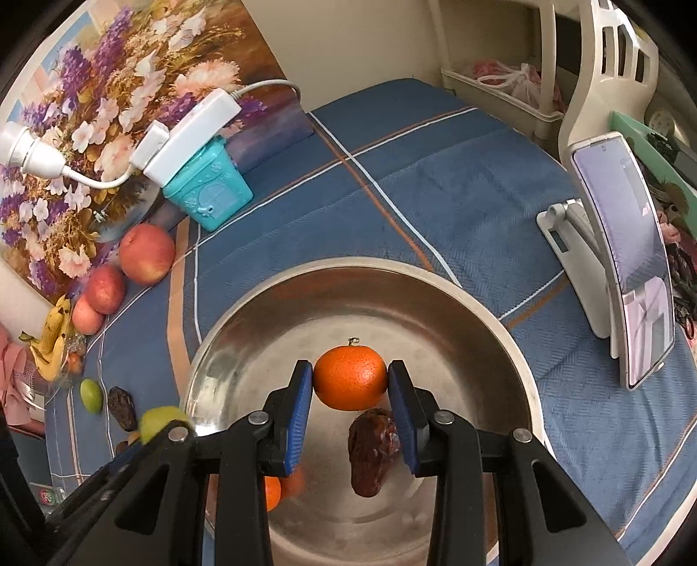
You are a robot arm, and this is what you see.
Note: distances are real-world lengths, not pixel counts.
> What distance separates the spot at pixel x=395, y=76 from the spot at pixel x=466, y=109? Answer in a sentence.
I get 166 millimeters.
> What distance separates the spot at pixel x=414, y=90 from the spot at pixel x=245, y=265? Answer in a sentence.
I get 347 millimeters.
> What distance separates the spot at pixel x=516, y=220 from the spot at pixel x=179, y=134? Answer in a sentence.
I get 310 millimeters.
> I'm checking: the spot at pixel x=144, y=181 further than 100 millimeters from the camera? Yes or no?
Yes.
> How far away does the spot at pixel x=395, y=76 sit from the point where this was shot? Tell me briefly.
Maybe 324 millimeters.
> what is distance of the spot at pixel x=516, y=220 to the camera
Answer in a sentence.
The camera is 175 millimeters from the spot at pixel x=516, y=220.
> For this image, determine the depth of the spot at pixel x=179, y=134. Answer in a sentence.
It's 181 millimeters away.
> For this image, is the spot at pixel x=245, y=265 less than 300 millimeters away from the camera? Yes or no?
Yes.
